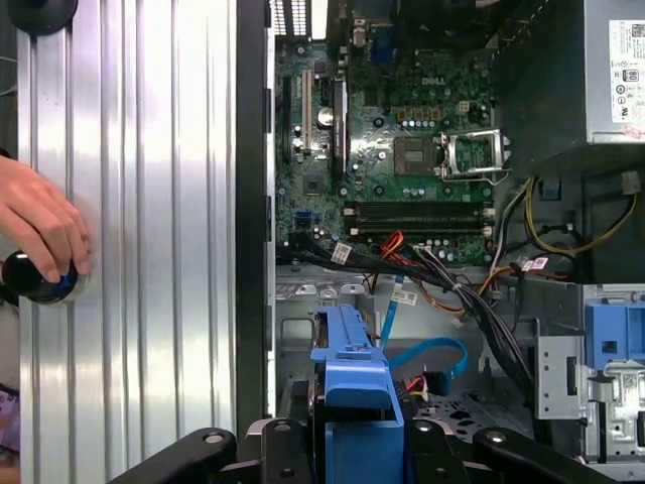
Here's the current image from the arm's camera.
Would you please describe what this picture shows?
An opened desktop computer with its circuit board and cables exposed lies beside a ridged silvery surface, with a hand at the left holding a dark, shiny round object and a gripper at the bottom edge.
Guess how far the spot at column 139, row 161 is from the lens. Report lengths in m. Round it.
0.45 metres
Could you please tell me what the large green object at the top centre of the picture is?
It is a computer motherboard.
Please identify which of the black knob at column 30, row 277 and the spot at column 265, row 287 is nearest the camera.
the spot at column 265, row 287
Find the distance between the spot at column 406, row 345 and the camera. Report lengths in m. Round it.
0.45 metres
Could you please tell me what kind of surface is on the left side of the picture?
A ridged, silvery metal surface
